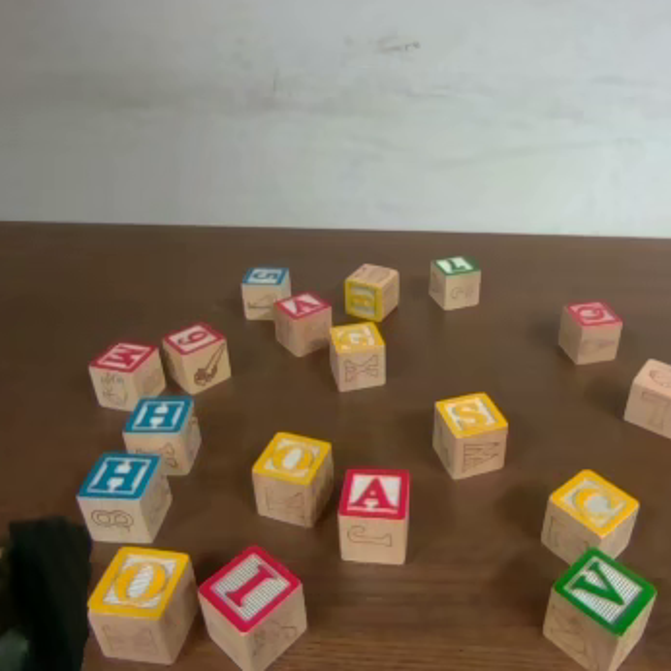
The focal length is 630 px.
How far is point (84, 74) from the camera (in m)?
0.565
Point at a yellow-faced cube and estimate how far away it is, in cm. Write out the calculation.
Pixel: (291, 470)
Edges: (282, 521), (303, 436)
Size in pixels = √((303 − 282)² + (521 − 436)²) = 88 px
Real size ≈ 4.2 cm
Distance = focal length × real size / size in pixels = 630 × 4.2 / 88 = 30.1 cm
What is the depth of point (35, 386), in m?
0.405
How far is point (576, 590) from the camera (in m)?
0.245
